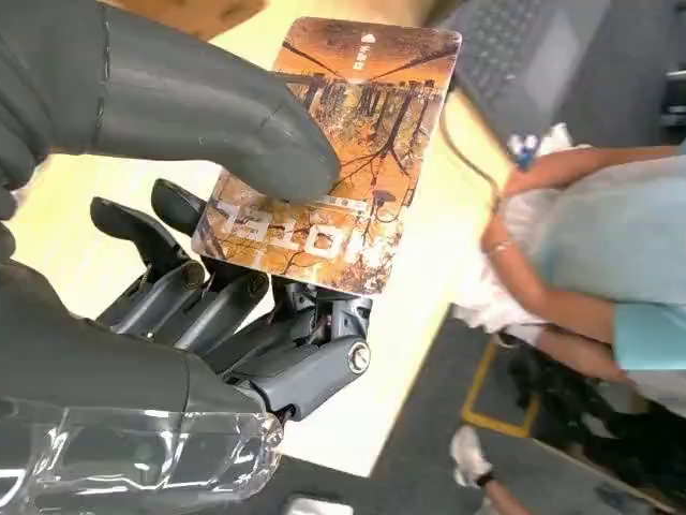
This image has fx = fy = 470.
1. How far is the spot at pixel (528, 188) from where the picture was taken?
approx. 35.5 in
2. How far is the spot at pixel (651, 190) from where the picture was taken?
approx. 27.8 in
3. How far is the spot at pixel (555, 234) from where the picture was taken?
approx. 31.7 in
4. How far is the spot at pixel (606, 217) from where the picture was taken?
approx. 28.9 in
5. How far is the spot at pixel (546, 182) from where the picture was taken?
approx. 34.8 in
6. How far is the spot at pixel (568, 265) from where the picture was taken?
approx. 30.3 in
